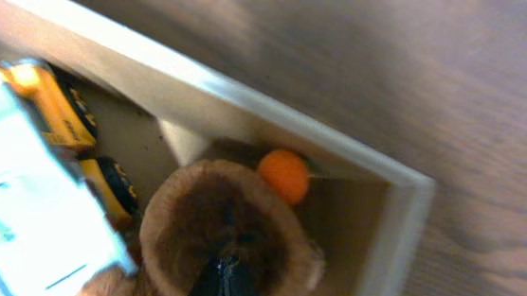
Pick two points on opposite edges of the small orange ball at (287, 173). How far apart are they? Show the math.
Real span ~ 1.7 cm
Edge pixels: (272, 188), (302, 159)
Span in the image = sqrt((302 - 272)**2 + (188 - 159)**2) = 42 px
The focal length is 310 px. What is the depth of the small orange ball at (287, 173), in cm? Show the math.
Depth = focal length * real span / span in the image = 310 * 1.7 / 42 = 12.5 cm
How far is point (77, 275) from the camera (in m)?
0.113
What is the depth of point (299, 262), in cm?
10.2
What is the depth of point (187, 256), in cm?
10.7
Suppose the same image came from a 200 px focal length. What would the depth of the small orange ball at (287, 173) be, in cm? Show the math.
Depth = focal length * real span / span in the image = 200 * 1.7 / 42 = 8.1 cm
